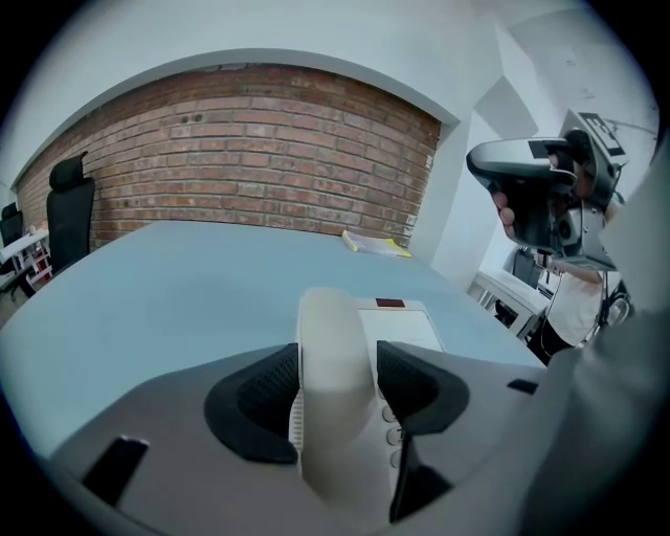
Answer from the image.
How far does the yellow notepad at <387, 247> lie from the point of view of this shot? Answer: Roughly 650 millimetres.
